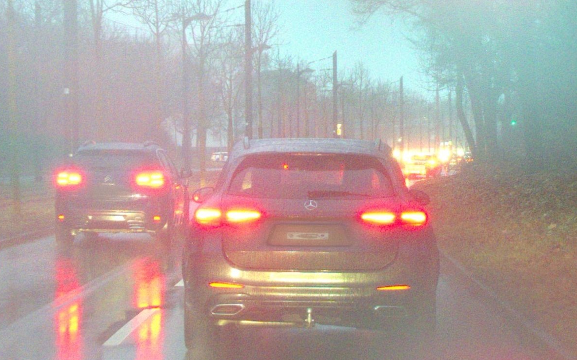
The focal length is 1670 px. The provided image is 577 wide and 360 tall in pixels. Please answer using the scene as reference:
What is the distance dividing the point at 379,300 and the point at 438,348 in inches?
20.0

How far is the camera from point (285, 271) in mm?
11249

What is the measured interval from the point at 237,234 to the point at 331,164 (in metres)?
0.79

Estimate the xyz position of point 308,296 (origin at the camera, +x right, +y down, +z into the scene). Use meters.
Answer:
(0.14, 0.78, 11.22)

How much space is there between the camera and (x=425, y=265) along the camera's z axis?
1124 centimetres

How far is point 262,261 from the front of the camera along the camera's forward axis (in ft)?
36.9

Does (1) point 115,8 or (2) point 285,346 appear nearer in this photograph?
(2) point 285,346

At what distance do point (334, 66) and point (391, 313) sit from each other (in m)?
1.70

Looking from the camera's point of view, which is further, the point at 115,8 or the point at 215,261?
the point at 115,8

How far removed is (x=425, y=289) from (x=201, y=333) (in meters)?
1.53

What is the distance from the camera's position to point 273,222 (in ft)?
37.0

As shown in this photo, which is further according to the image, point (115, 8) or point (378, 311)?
point (115, 8)

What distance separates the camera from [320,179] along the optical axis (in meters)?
11.3

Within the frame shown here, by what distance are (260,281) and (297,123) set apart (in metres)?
1.08

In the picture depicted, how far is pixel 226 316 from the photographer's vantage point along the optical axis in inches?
443

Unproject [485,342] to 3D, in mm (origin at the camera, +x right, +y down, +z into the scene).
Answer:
(1312, 1078, 11139)

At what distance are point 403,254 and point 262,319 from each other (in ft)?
3.43

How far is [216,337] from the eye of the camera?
1124cm

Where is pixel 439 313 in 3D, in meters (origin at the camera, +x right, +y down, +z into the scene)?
(1.01, 0.89, 11.15)

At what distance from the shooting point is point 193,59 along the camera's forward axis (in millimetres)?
11301

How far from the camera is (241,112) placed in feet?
37.1
